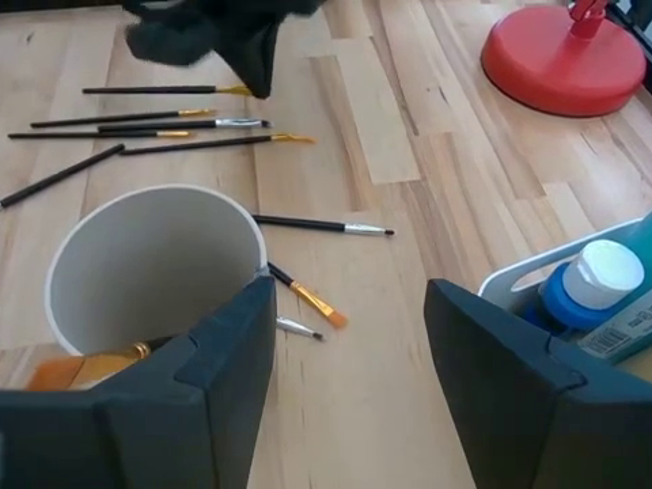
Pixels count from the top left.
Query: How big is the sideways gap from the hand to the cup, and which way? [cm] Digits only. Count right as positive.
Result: -8.9
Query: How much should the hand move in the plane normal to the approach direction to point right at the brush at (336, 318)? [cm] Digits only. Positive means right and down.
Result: 0.3, 9.1
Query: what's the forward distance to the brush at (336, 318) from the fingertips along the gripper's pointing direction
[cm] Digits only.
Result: 15.9
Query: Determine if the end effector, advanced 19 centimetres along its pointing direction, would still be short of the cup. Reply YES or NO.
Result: NO
